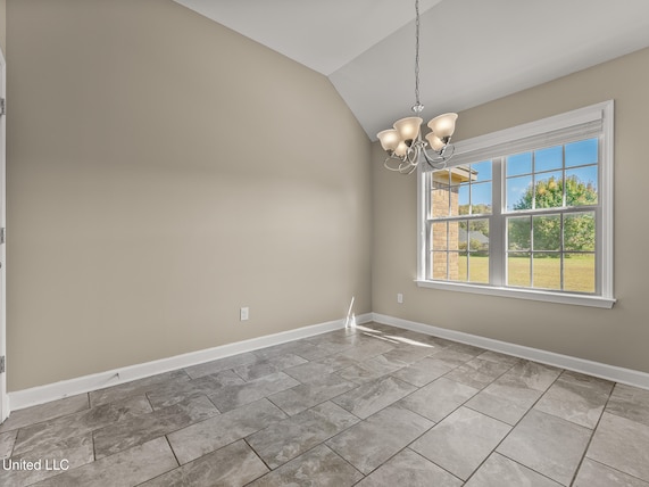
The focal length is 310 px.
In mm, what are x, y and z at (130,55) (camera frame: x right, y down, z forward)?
(-1542, -1495, 2531)

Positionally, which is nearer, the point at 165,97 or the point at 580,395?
the point at 580,395

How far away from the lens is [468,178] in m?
3.47

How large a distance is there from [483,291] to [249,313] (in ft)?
7.99

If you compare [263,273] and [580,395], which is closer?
[580,395]

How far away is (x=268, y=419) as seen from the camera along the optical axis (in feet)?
6.48

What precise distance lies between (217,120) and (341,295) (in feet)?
8.03

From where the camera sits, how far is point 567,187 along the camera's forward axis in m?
2.76

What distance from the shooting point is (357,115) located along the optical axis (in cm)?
416

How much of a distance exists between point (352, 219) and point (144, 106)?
257 centimetres

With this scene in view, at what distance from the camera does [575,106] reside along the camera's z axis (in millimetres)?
2633

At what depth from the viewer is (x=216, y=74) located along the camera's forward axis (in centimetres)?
299

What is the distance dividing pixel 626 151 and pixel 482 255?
56.5 inches

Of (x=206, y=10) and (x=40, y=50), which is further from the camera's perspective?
(x=206, y=10)

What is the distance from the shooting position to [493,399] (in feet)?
7.12

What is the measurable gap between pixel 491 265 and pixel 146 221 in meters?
3.30

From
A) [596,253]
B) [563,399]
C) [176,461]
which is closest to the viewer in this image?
[176,461]

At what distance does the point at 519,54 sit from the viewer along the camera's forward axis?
269 centimetres

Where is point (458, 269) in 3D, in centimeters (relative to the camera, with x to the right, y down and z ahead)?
(155, 29, 356)

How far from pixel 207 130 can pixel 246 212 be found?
828 millimetres

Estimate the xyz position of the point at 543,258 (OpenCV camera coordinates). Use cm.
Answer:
(208, 15, 290)

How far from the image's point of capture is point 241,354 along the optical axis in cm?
310

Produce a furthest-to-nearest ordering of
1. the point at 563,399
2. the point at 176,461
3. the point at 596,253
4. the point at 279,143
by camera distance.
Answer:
the point at 279,143 → the point at 596,253 → the point at 563,399 → the point at 176,461
